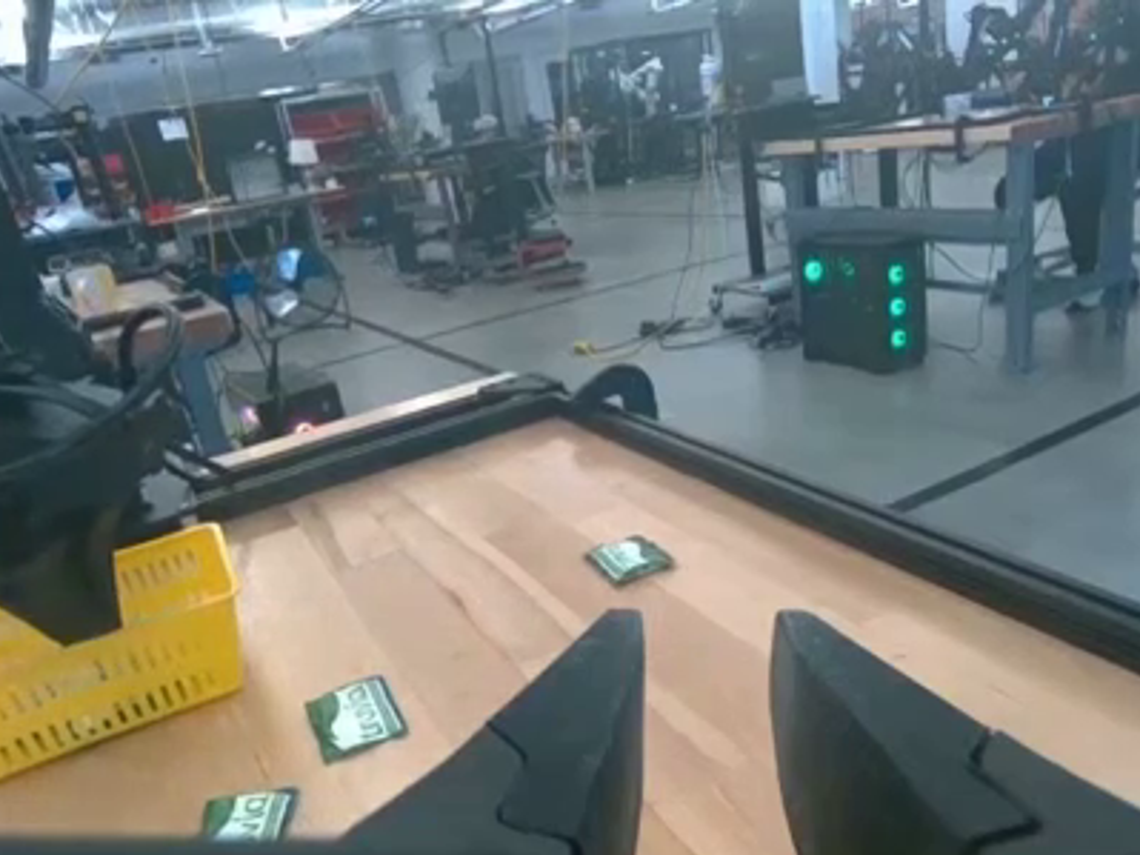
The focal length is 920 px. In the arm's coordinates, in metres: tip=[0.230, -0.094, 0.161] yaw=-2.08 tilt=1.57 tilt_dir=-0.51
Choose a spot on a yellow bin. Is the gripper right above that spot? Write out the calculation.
Yellow bin: pixel (7, 699)
Spot straight below the gripper: below the image
Error right in the image ~ -0.315 m
Error up in the image ~ 0.264 m
Image right, in the arm's axes = (cos(yaw), sin(yaw)) = (cos(-2.08), sin(-2.08)) = (-0.487, -0.873)
Image up, in the arm's axes = (-sin(yaw), cos(yaw)) = (0.873, -0.487)
Move = error right * image right + error up * image up = -0.315 * (-0.487, -0.873) + 0.264 * (0.873, -0.487) = (0.384, 0.146) m
New position = tip + move = (0.230, -0.094) + (0.384, 0.146) = (0.614, 0.052) m
Distance to move = sqrt(0.384**2 + 0.146**2) = 0.411 m
Lined up (within 0.02 m)? 0.411 >= 0.02, so no
